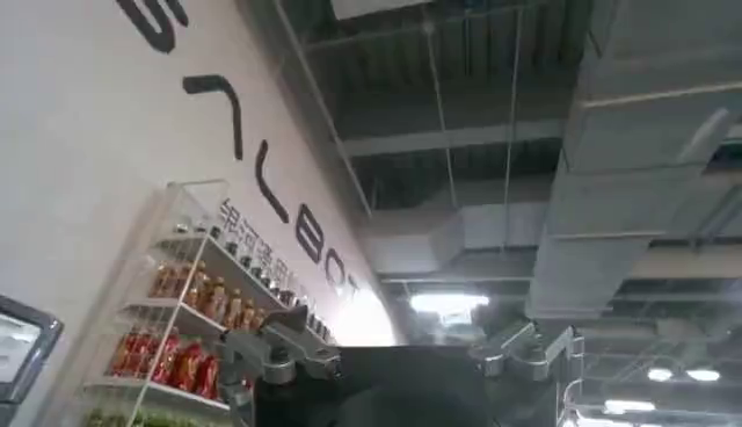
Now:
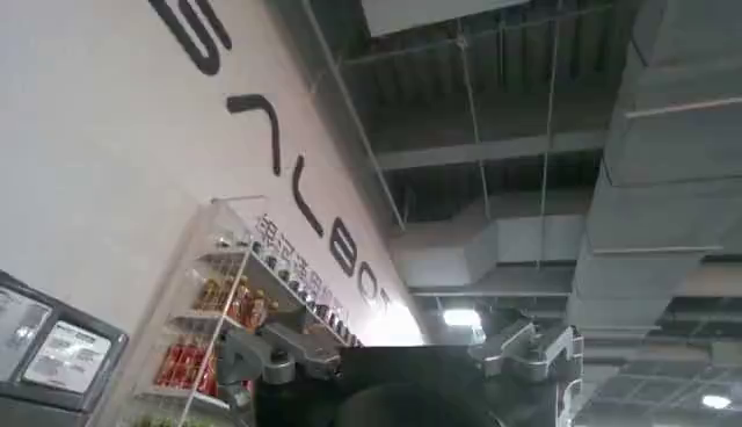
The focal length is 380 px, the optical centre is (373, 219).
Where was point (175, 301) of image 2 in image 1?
[129, 288]
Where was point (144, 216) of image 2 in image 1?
[92, 200]
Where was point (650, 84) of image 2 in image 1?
[605, 74]
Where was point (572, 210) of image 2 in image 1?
[533, 198]
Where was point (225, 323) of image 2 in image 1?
[181, 310]
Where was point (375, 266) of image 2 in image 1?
[342, 252]
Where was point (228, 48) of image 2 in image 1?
[184, 24]
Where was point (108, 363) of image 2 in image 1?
[39, 352]
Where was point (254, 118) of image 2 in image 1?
[214, 100]
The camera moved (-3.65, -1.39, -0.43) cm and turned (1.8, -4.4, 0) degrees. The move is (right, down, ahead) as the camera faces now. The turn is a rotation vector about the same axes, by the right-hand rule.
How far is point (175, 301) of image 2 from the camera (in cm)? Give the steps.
Same point in image 1: (129, 288)
Lens distortion: small
Without the rotation = (129, 288) rotated by (-1.8, 4.4, 0) degrees = (167, 297)
Parallax in x = 167 - 175 = -8 px, too small to triangulate
Depth by eye ≈ 162.1 cm
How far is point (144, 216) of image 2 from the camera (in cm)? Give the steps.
Same point in image 1: (92, 200)
Lens distortion: small
Without the rotation = (92, 200) rotated by (-1.8, 4.4, 0) degrees = (135, 213)
Parallax in x = 135 - 144 = -9 px, too small to triangulate
Depth by eye ≈ 157.0 cm
